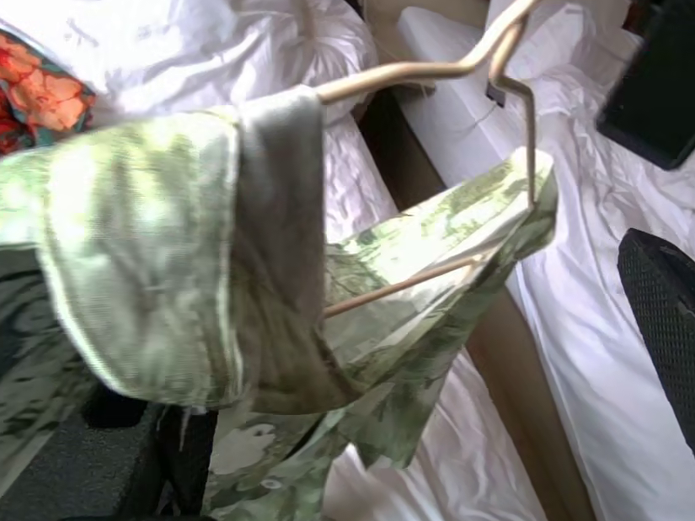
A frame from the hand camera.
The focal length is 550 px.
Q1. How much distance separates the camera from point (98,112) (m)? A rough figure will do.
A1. 0.86

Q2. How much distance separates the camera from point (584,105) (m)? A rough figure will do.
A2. 1.66

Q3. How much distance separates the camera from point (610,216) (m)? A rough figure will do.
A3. 1.42

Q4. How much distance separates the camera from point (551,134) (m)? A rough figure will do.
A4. 1.56

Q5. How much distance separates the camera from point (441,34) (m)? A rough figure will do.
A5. 1.96

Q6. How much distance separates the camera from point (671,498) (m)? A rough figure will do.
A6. 1.09

